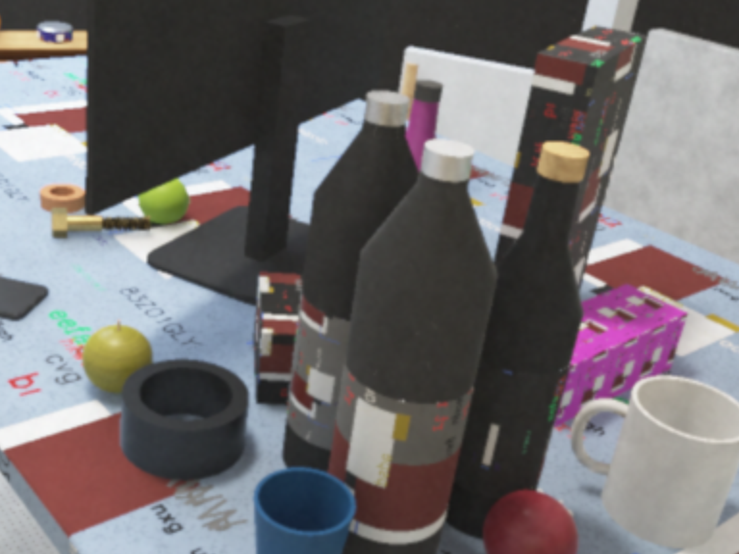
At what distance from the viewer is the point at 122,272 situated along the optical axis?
1.053 meters

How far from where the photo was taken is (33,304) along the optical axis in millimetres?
949

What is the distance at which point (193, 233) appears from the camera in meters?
1.145

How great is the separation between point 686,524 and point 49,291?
25.11 inches

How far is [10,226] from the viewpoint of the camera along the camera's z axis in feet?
3.669

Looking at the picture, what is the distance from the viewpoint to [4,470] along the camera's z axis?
76.1cm

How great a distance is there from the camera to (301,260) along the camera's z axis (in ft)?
3.673

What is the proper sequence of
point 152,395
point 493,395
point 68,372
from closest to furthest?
point 493,395
point 152,395
point 68,372

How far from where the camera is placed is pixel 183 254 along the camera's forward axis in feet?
3.578

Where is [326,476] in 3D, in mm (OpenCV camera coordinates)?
(-29, 134, 651)

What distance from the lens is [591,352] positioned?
89.6 cm

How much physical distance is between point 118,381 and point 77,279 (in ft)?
0.795

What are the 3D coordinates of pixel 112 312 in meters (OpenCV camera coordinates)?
(-0.263, 0.037, 0.971)

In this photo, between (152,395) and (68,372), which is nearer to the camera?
(152,395)

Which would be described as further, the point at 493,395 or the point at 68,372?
the point at 68,372

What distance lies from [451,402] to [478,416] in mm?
87

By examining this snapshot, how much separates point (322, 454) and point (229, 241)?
44.4 centimetres
